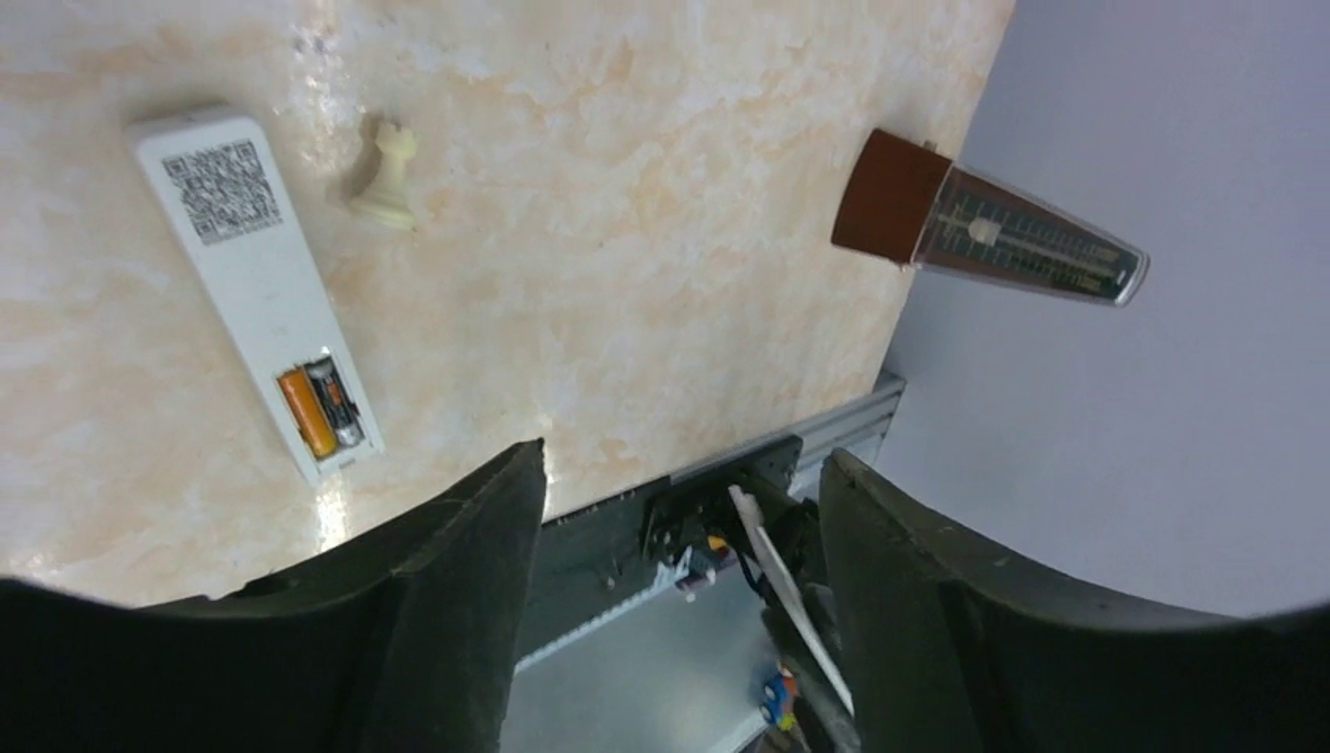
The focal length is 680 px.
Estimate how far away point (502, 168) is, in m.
0.30
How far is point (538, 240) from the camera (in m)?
0.34
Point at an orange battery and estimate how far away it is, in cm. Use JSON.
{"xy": [311, 422], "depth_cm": 27.3}
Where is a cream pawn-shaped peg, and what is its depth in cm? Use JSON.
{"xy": [380, 203], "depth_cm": 25.4}
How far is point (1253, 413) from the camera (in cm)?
56.7
